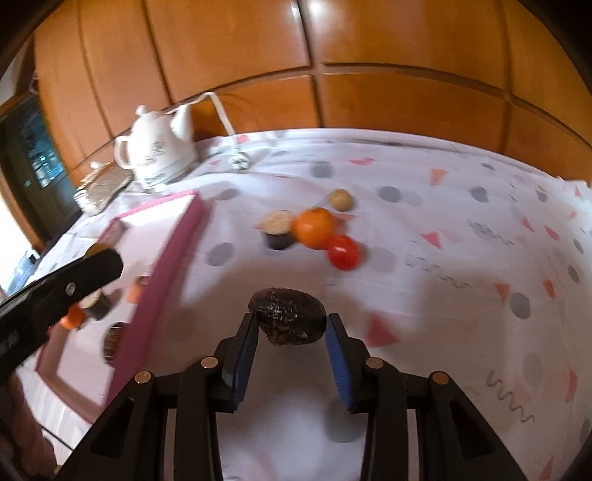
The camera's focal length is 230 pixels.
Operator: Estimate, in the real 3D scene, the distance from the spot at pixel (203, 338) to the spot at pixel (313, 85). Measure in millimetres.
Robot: 444
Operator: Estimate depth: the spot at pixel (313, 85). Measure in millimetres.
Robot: 340
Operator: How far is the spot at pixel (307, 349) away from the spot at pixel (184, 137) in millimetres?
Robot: 458
